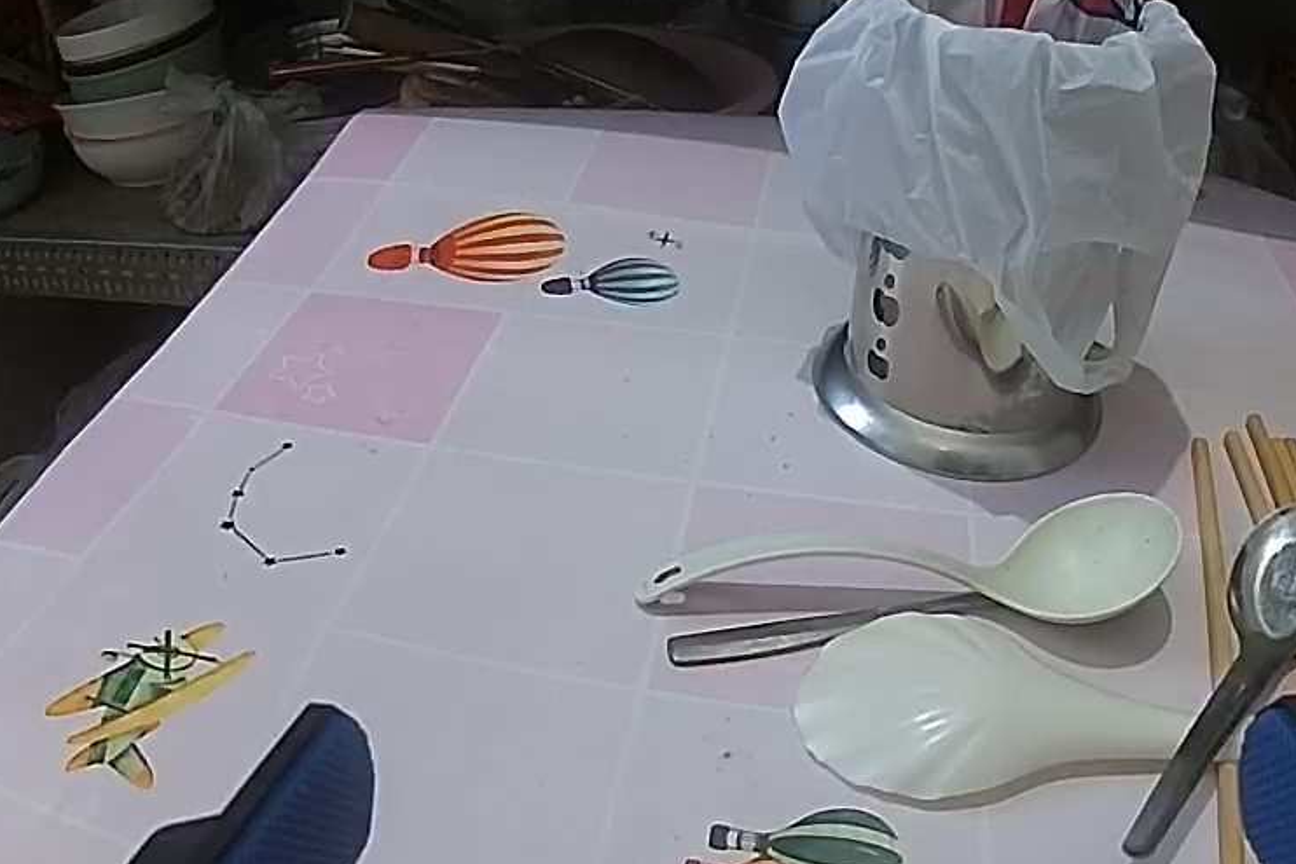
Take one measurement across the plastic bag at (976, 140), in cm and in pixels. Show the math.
Actual size ≈ 14.3 cm
Opposite edges: (791, 72), (1186, 219)
Apparent size = √((1186 - 791)² + (219 - 72)²) = 421 px
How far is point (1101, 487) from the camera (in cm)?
40.3
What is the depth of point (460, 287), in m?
0.48
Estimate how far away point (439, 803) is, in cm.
26.2
